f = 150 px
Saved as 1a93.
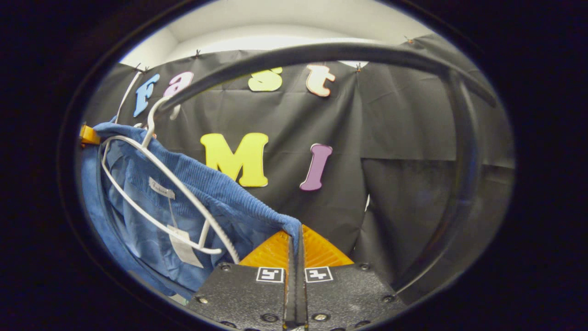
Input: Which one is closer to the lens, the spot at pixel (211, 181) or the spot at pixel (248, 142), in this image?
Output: spot at pixel (211, 181)
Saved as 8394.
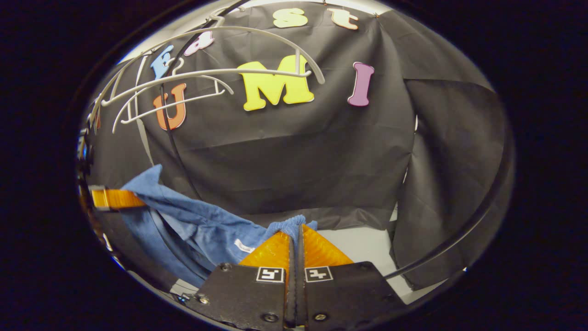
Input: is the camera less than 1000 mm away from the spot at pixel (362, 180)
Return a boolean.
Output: true
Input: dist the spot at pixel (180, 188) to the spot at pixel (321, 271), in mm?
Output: 1009
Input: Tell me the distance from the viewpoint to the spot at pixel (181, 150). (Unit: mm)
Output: 690
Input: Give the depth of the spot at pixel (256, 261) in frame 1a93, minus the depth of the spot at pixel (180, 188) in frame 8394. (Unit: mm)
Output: -650
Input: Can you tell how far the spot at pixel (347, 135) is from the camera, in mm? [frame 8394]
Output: 731
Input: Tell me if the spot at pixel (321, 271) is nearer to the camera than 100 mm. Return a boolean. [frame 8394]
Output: true
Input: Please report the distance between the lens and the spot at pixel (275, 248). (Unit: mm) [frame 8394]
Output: 94
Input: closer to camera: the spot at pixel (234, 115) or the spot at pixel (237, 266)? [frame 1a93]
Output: spot at pixel (237, 266)
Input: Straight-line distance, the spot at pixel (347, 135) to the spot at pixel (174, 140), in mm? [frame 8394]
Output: 1006
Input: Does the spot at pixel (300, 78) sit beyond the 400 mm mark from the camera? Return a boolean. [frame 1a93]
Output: true
